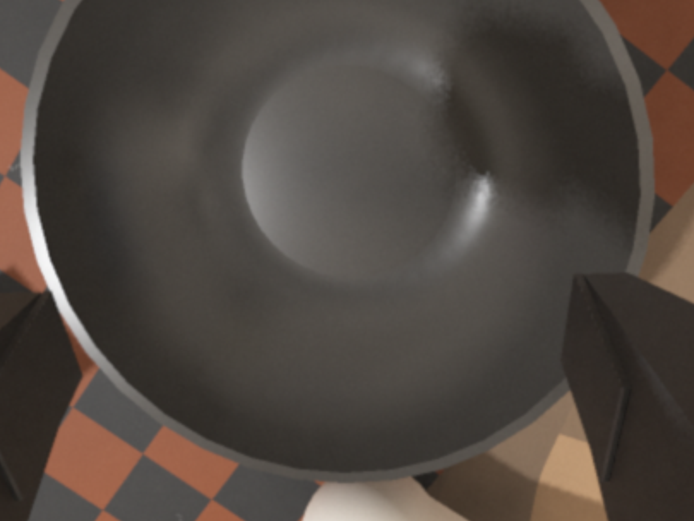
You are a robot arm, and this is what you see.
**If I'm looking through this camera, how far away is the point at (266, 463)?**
17.8 cm

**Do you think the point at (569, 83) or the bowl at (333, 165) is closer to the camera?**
The point at (569, 83)

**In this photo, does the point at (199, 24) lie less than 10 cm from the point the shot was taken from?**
No

